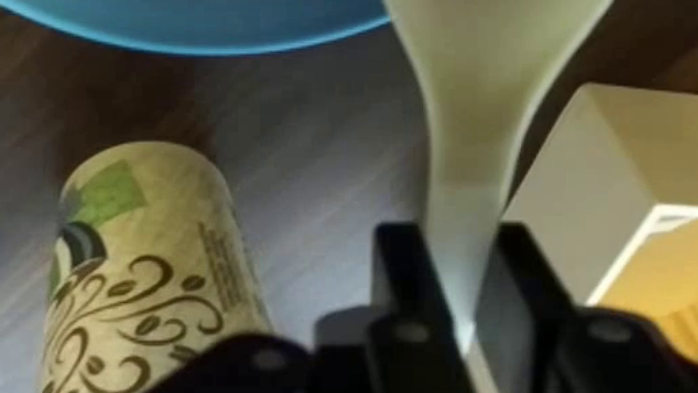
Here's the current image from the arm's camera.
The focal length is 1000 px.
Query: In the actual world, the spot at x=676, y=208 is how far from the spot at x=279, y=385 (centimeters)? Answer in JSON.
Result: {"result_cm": 23.8}
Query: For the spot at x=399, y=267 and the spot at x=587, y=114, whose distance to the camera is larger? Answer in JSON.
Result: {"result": "spot at x=587, y=114"}
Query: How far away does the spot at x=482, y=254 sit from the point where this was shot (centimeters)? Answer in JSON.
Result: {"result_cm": 17.0}
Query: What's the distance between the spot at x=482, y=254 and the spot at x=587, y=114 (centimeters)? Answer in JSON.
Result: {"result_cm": 20.1}
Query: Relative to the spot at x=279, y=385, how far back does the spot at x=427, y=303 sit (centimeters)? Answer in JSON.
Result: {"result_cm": 2.4}
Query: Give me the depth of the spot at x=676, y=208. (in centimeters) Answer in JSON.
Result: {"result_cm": 32.5}
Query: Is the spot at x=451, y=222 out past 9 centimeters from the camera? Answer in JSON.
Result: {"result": true}
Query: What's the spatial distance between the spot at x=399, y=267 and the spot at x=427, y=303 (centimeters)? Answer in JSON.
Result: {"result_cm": 1.4}
